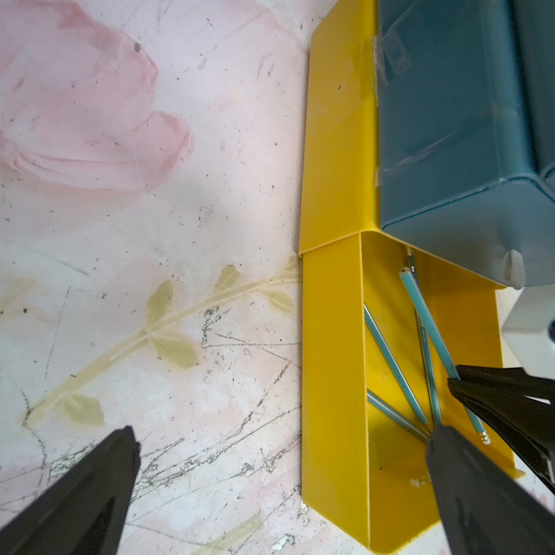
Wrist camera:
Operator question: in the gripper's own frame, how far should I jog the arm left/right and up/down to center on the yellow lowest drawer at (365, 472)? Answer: It's 44 mm right and 79 mm down.
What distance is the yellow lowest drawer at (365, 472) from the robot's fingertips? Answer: 100 mm in a straight line.
